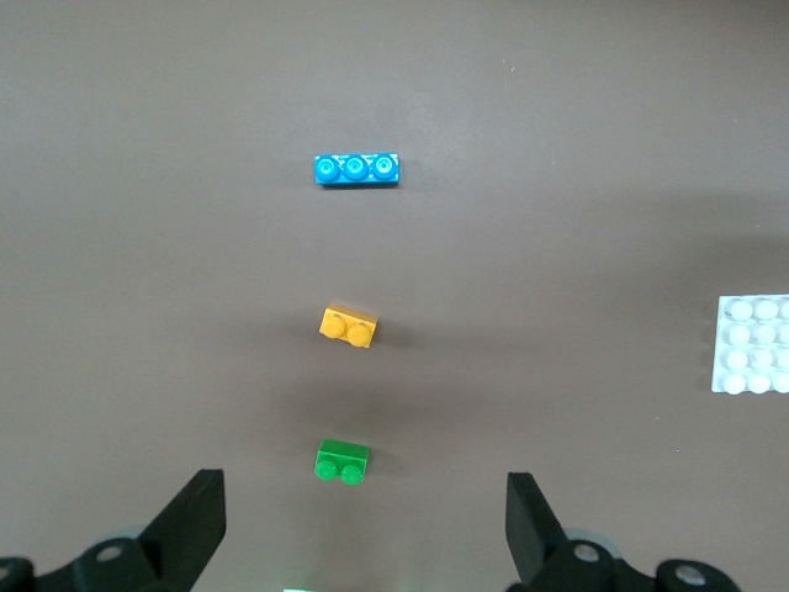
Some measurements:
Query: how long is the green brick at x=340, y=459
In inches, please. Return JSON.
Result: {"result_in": 2.4}
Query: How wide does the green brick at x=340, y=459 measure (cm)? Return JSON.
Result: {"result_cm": 4.3}
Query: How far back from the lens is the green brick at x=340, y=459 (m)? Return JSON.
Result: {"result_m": 0.596}
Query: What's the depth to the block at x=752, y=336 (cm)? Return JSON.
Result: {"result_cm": 60.4}
